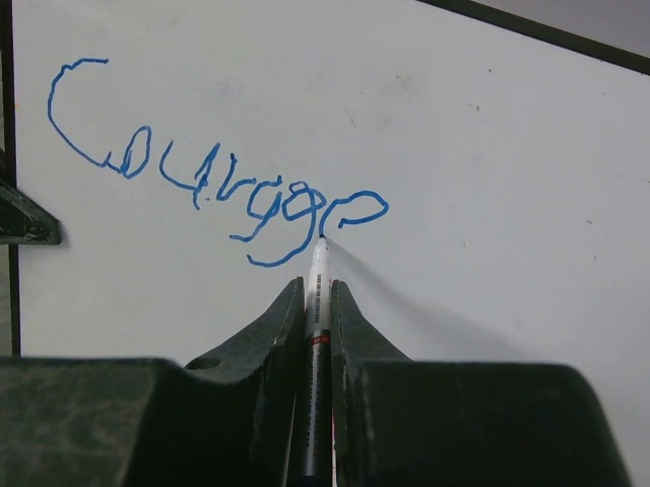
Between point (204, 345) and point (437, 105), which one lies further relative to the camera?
point (204, 345)

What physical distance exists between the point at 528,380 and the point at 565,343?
20.5 cm

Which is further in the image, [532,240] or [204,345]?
[204,345]

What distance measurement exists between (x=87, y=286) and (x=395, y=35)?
0.23m

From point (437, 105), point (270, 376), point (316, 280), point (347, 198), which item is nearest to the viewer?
point (270, 376)

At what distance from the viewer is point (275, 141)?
19.4 centimetres

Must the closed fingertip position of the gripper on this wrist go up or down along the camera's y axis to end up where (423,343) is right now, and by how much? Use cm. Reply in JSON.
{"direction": "down", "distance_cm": 3.8}

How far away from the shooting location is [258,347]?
8.5 centimetres

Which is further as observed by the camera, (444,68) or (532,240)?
(532,240)

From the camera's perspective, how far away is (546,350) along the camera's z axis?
21.0cm

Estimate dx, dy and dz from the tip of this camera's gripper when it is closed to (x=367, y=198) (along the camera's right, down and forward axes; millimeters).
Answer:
(22, -40, 47)

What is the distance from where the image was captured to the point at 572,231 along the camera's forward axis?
18.5 cm

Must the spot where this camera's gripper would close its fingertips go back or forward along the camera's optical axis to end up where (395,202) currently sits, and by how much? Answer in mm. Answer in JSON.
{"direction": "forward", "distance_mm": 46}

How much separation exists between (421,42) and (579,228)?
111 mm

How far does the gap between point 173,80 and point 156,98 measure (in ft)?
0.04

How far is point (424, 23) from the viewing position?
0.539ft

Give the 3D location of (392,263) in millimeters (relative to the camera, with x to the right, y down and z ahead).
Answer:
(31, 11, 207)

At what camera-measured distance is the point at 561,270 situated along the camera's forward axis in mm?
193

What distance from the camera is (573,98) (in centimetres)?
16.5

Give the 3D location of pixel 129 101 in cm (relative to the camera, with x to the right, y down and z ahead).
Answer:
(-10.2, -7.0, 19.9)

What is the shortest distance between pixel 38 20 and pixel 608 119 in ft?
0.87

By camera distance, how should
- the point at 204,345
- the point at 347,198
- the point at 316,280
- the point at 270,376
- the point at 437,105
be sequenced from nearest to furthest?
the point at 270,376 → the point at 316,280 → the point at 437,105 → the point at 347,198 → the point at 204,345

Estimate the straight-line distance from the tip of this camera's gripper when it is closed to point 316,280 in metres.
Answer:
0.006

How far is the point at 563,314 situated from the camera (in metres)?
0.20

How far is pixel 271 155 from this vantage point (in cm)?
19.7

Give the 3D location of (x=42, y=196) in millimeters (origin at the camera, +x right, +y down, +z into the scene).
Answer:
(-167, -26, 227)
